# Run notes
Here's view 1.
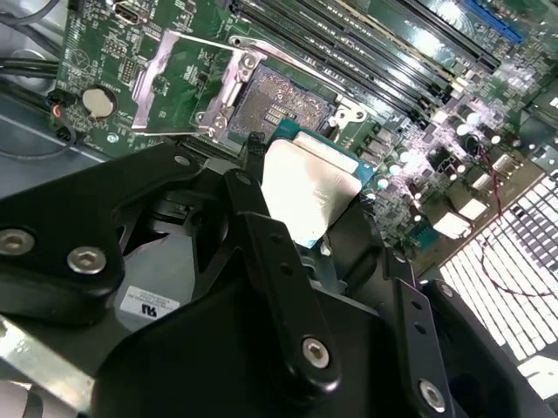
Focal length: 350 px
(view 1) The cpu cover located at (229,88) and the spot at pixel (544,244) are 217 millimeters apart.
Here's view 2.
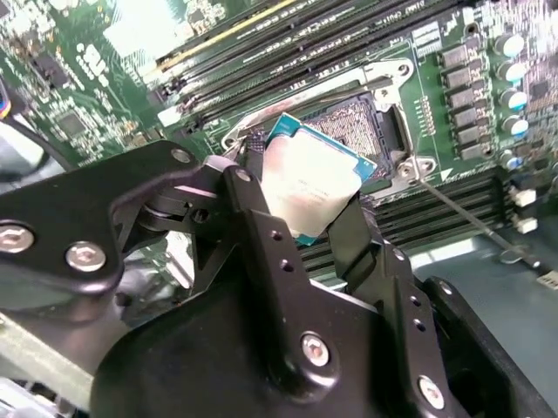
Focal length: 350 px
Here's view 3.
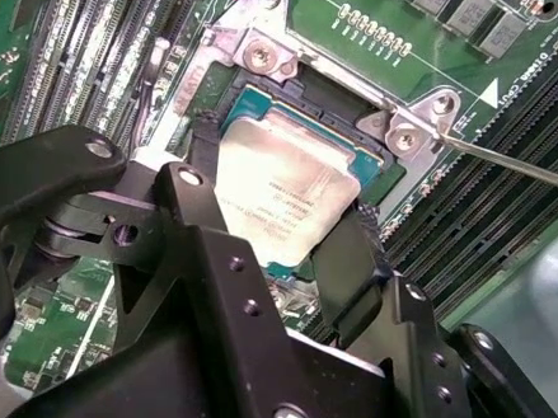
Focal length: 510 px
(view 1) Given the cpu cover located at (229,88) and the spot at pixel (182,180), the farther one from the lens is the cpu cover located at (229,88).
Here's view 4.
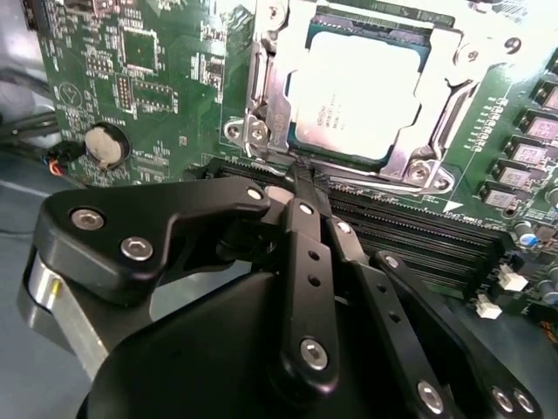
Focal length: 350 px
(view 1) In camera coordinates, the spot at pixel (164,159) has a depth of 99 millimeters.
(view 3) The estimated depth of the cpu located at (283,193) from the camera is 145 millimeters.
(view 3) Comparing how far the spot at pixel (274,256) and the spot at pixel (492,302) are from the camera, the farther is the spot at pixel (492,302).
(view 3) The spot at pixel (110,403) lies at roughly 58 millimeters from the camera.
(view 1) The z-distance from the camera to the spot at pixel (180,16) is 206 millimeters.
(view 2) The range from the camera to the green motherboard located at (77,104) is 179 millimeters.
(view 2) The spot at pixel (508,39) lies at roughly 149 millimeters from the camera.
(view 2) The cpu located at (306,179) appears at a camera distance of 143 millimeters.
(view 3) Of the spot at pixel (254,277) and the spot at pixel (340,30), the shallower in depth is the spot at pixel (254,277).
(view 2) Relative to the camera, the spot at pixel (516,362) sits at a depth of 158 millimeters.
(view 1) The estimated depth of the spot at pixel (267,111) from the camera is 235 millimeters.
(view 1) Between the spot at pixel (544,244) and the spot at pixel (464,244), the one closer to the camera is the spot at pixel (544,244).
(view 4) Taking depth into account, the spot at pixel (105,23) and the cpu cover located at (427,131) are 139 millimeters apart.
